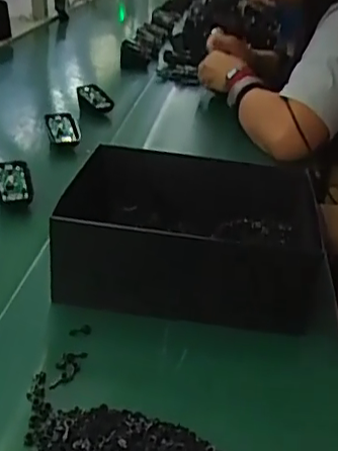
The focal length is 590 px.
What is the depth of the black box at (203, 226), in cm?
60.1
